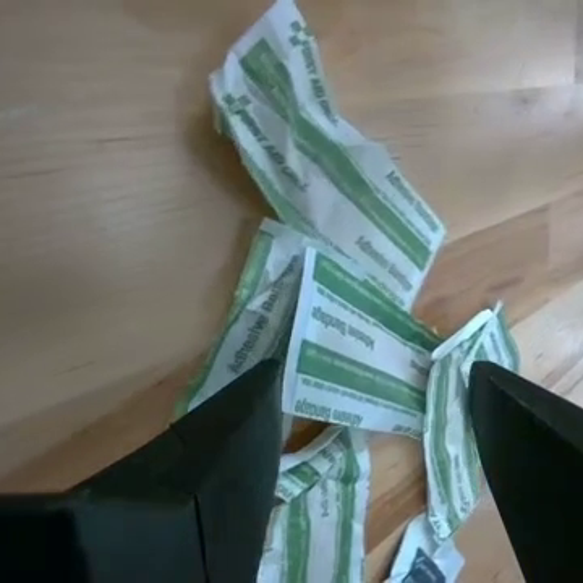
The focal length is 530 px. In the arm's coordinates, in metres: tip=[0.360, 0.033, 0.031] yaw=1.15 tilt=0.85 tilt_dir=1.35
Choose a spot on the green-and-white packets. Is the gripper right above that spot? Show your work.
Green-and-white packets: at (355, 350)
Going straight down, the gripper lands at: (311, 365)
Error right in the picture ≈ 0.016 m
Error up in the picture ≈ 0.001 m
Picture right, in the arm's axes = (cos(yaw), sin(yaw)) = (cos(1.15), sin(1.15)) = (0.408, 0.913)
Picture up, in the arm's axes = (-sin(yaw), cos(yaw)) = (-0.913, 0.408)
Move = error right * picture right + error up * picture up = 0.016 * (0.408, 0.913) + 0.001 * (-0.913, 0.408) = (0.006, 0.015) m
Target = tip + move = (0.360, 0.033) + (0.006, 0.015) = (0.366, 0.048) m
Length of the move = sqrt(0.006^2 + 0.015^2) = 0.016 m
Lined up (within 0.02 m)? 0.016 < 0.02, so yes
